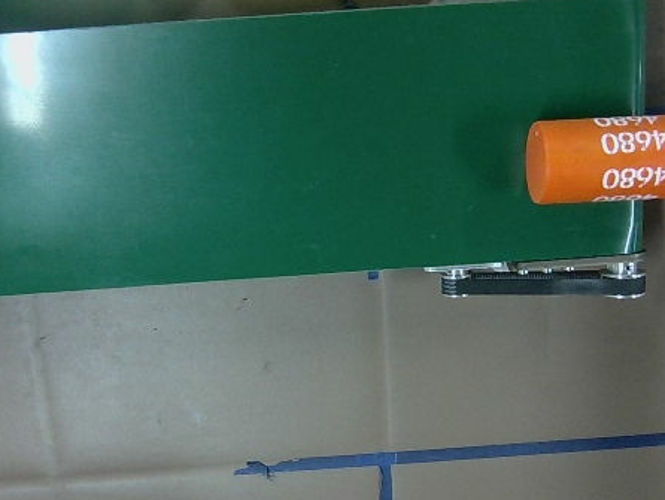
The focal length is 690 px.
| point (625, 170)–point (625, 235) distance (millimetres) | 60 |
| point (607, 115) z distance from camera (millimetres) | 393 |
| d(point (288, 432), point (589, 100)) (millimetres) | 308 |
